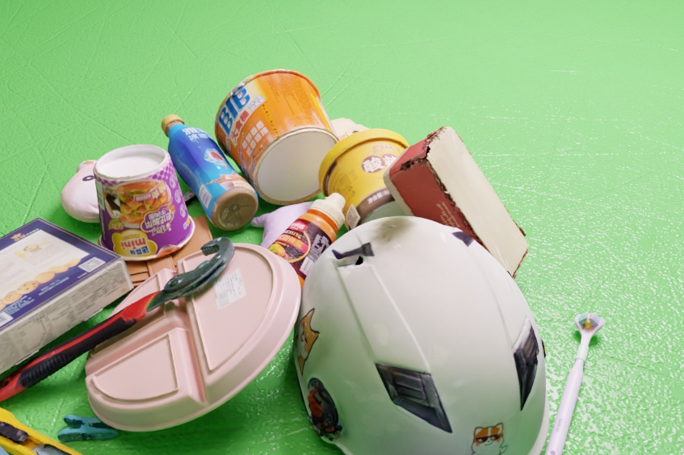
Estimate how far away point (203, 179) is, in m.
0.916
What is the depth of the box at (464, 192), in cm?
77.9
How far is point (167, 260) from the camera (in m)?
0.836
